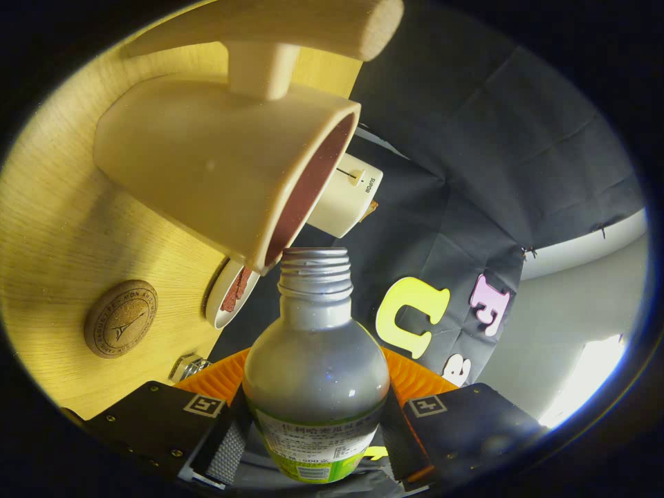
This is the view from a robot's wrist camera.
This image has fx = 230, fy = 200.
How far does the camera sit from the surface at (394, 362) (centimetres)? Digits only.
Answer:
10.7
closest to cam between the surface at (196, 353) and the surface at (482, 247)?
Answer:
surface at (196, 353)
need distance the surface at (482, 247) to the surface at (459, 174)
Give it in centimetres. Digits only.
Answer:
42.2
